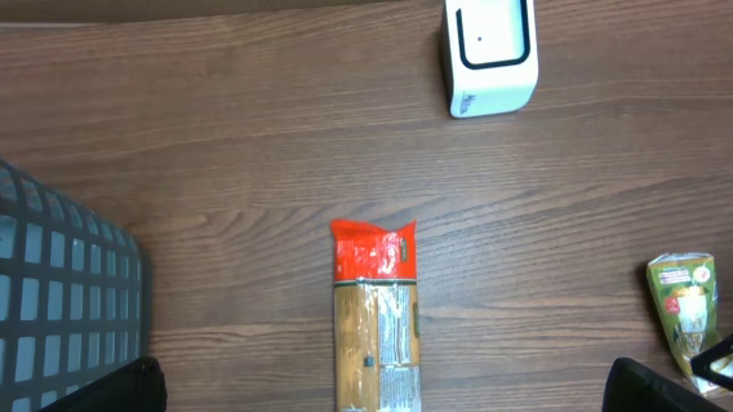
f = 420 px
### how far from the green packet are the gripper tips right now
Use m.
Close to 0.443 m.

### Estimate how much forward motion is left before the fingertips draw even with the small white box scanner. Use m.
Still 0.405 m.

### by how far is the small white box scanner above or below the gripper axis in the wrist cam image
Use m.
Roughly 0.075 m up.

